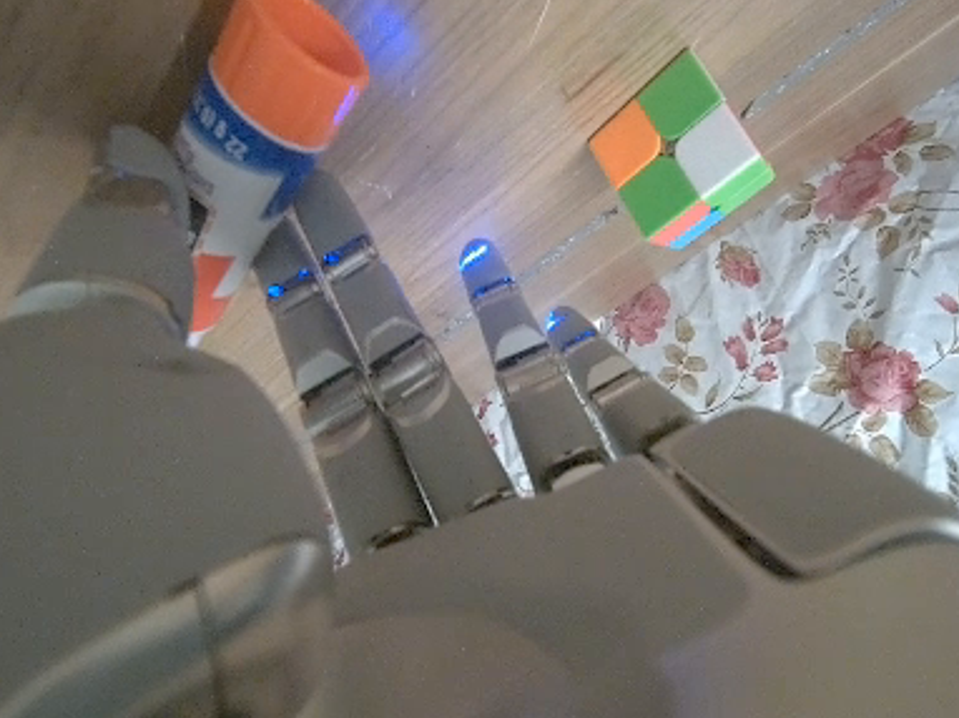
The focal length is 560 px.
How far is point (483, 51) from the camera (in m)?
0.16
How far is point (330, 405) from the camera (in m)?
0.12
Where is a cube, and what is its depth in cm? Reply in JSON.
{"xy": [689, 171], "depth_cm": 21.7}
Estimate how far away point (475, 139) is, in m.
0.20
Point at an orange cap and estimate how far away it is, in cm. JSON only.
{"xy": [287, 56], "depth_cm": 10.1}
